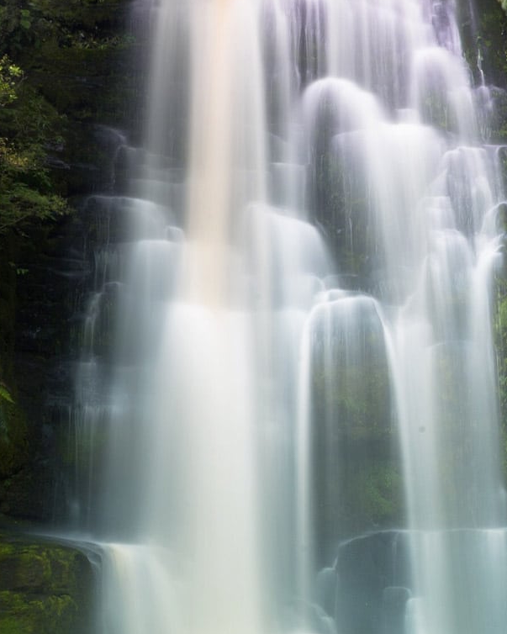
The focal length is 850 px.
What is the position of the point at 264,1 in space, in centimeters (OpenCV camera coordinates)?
(25, -701, 1882)

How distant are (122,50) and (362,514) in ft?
35.6

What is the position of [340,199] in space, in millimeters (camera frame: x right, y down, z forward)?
(1622, -2190, 15750)

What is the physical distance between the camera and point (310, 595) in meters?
11.6

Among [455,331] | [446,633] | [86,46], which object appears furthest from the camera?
[86,46]

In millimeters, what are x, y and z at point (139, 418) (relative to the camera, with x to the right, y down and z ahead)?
(-1689, 1516, 12819)

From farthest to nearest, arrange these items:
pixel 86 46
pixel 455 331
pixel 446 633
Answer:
pixel 86 46 > pixel 455 331 > pixel 446 633

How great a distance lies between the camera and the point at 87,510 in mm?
12206

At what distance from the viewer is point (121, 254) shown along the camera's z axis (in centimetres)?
1440

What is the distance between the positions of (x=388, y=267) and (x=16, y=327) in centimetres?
628

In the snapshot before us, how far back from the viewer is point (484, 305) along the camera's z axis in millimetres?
13617

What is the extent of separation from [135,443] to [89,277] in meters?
3.09

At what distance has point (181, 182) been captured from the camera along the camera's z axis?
1590cm

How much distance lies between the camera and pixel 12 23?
16.1m

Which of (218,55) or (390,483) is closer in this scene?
(390,483)

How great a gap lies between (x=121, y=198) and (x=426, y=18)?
878cm

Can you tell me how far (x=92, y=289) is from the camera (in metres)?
14.0

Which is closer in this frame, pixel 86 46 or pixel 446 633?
pixel 446 633

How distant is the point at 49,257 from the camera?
14.2 meters

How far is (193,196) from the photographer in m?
15.7

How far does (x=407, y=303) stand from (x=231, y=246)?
3.24 m

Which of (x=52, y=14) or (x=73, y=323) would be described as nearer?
(x=73, y=323)

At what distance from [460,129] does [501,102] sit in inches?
52.3
